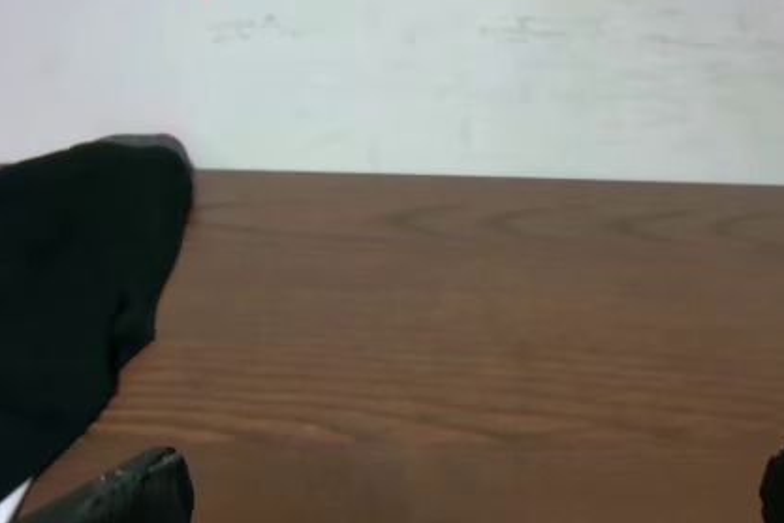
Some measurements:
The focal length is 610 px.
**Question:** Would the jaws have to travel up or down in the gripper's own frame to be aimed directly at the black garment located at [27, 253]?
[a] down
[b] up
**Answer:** a

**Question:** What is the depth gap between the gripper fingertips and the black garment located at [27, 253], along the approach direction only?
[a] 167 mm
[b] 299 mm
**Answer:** b

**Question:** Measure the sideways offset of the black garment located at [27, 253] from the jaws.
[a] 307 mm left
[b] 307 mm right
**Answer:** a

